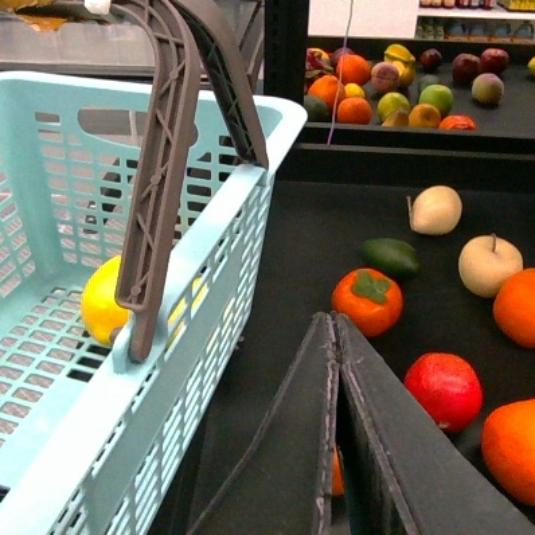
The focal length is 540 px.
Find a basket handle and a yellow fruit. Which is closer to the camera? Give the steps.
Basket handle: at (180, 18), depth ≈ 19.3 cm
Yellow fruit: at (102, 316), depth ≈ 41.6 cm
Comparison: 19.3 < 41.6
Answer: basket handle
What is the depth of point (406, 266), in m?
0.740
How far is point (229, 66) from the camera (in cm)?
25.2
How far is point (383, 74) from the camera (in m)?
1.405
